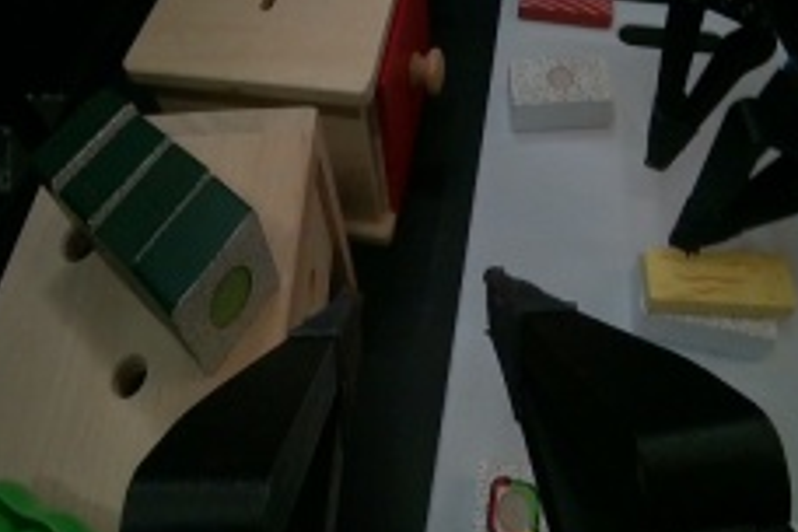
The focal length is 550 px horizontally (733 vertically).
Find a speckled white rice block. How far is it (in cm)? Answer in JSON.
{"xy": [568, 89], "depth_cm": 37.9}
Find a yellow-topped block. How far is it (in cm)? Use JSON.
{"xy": [712, 285], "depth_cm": 29.0}
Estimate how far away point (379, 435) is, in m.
0.301
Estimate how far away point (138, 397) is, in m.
0.189
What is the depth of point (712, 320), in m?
0.292
